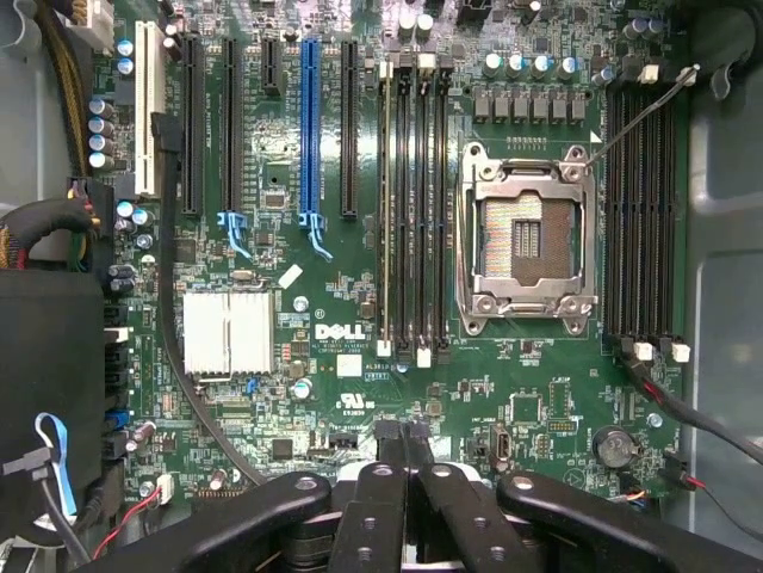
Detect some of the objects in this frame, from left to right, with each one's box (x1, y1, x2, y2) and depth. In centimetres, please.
black cable: [41, 480, 92, 566]; 15.5 cm
cylindrical capacitor: [88, 152, 114, 170]; 23.8 cm
cylindrical capacitor: [88, 117, 114, 137]; 23.7 cm
cylindrical capacitor: [88, 134, 114, 155]; 23.8 cm
white expansion slot: [135, 21, 166, 196]; 23.1 cm
cylindrical capacitor: [135, 234, 154, 251]; 24.5 cm
black cable: [151, 113, 267, 485]; 22.6 cm
black RAM slot: [181, 36, 206, 217]; 23.9 cm
cylindrical capacitor: [209, 469, 228, 491]; 24.8 cm
black expansion slot: [221, 38, 243, 212]; 24.2 cm
blue expansion slot: [298, 39, 333, 260]; 24.1 cm
black expansion slot: [340, 41, 360, 220]; 24.4 cm
cylindrical capacitor: [416, 13, 434, 42]; 24.3 cm
black expansion slot: [432, 56, 454, 364]; 25.1 cm
cylindrical capacitor: [483, 53, 502, 78]; 24.5 cm
cylindrical capacitor: [504, 54, 525, 79]; 24.5 cm
cylindrical capacitor: [531, 55, 551, 79]; 24.5 cm
cylindrical capacitor: [557, 57, 577, 81]; 24.6 cm
cylindrical capacitor: [622, 18, 649, 41]; 25.0 cm

